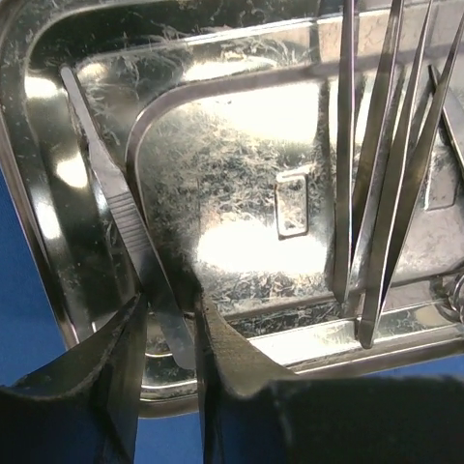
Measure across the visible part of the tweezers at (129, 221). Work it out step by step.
Actual size ≈ 12.3 cm
Endpoints: (63, 68), (192, 368)
Apparent size = sqrt((192 - 63)^2 + (368 - 68)^2) = 327 px
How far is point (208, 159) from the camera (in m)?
0.129
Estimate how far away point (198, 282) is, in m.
0.146
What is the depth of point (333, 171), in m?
0.137
